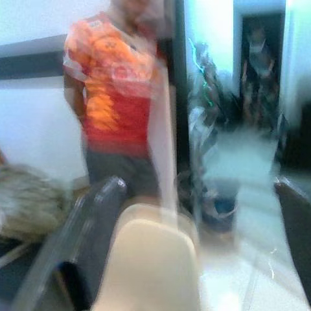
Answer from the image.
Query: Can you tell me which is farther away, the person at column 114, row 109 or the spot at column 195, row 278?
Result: The person at column 114, row 109.
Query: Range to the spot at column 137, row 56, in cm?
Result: 111.9 cm.
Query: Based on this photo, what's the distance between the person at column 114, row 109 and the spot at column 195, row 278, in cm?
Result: 72.2 cm.
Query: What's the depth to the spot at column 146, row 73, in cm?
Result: 113.9 cm.
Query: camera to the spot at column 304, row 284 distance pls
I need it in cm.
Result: 8.2 cm.
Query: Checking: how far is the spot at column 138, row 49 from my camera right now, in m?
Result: 1.137 m.
